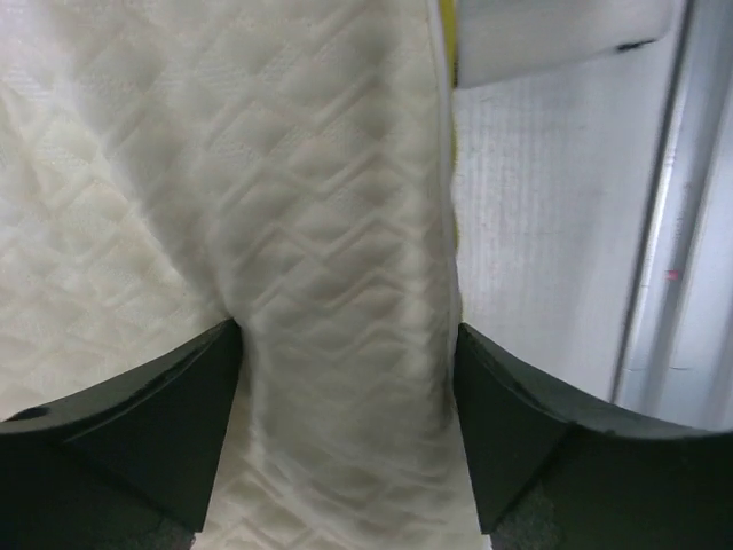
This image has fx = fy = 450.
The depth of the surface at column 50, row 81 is 0.12 m.
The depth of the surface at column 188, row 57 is 0.11 m.
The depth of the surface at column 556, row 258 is 0.18 m.
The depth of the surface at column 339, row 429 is 0.14 m.
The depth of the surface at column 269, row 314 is 0.13 m.
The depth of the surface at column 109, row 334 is 0.14 m.
